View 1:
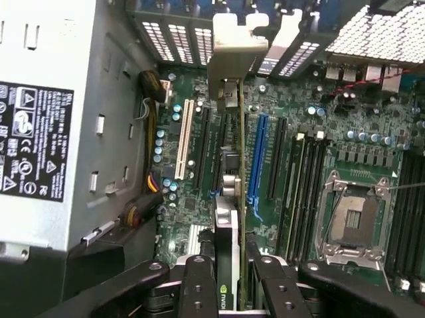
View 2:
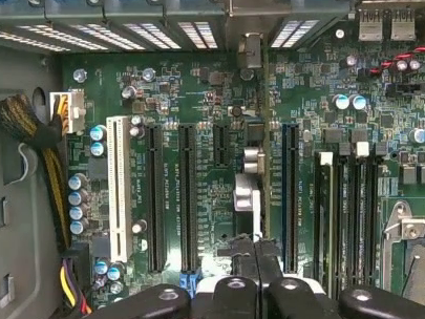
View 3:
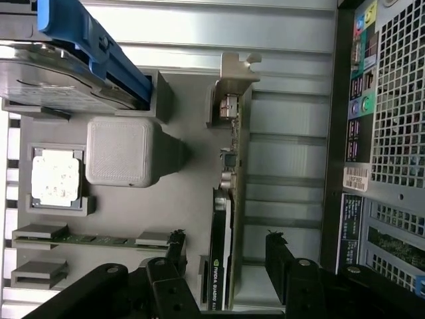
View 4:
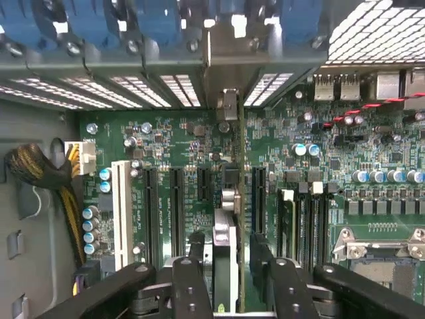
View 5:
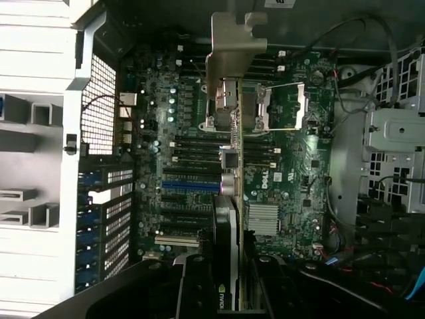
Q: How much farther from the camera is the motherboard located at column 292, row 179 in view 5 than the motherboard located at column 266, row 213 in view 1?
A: 9.2 cm
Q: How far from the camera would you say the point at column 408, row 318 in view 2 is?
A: 9.4 cm
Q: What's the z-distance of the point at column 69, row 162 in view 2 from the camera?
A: 25.6 cm
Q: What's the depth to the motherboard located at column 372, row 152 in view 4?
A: 19.5 cm
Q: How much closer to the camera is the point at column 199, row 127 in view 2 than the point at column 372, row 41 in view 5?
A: 9.0 cm
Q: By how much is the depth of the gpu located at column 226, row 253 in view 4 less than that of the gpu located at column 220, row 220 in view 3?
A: 4.3 cm
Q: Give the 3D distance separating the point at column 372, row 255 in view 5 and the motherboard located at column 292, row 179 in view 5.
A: 13.5 cm
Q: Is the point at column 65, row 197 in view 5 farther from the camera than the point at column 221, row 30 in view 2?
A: yes
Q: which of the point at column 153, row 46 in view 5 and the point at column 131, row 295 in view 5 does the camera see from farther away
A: the point at column 153, row 46 in view 5
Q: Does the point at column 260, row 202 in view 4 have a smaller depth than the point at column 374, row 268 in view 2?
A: yes
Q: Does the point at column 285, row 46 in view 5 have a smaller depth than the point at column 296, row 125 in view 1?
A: no
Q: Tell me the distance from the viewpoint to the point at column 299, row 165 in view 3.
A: 24.8 cm
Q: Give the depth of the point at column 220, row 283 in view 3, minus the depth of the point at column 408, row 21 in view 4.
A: 6.9 cm
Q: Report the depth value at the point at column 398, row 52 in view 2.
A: 23.4 cm
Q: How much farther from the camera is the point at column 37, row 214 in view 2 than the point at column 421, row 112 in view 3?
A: 9.2 cm
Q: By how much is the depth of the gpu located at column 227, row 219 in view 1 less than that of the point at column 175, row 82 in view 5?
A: 25.0 cm
